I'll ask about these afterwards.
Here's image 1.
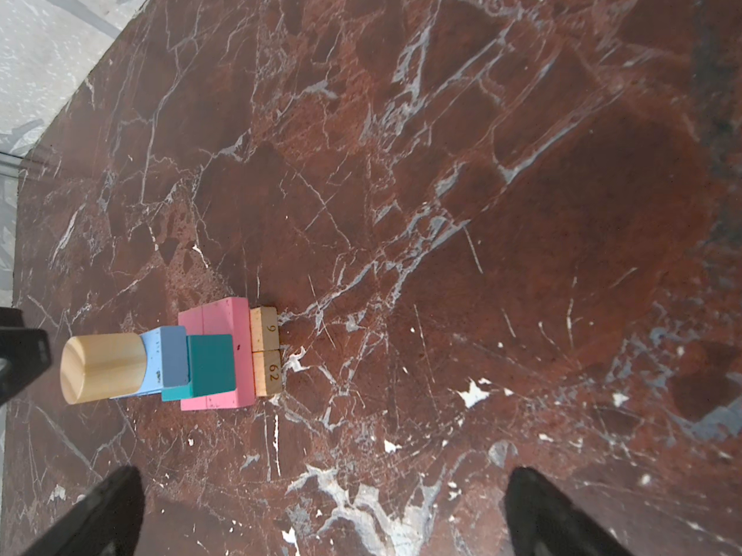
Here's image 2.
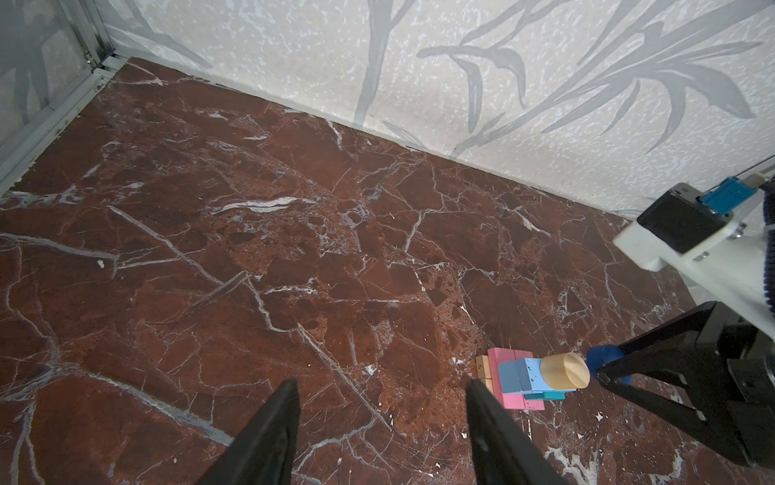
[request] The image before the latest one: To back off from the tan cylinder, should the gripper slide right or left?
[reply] right
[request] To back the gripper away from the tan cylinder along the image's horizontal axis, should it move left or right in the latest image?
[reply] left
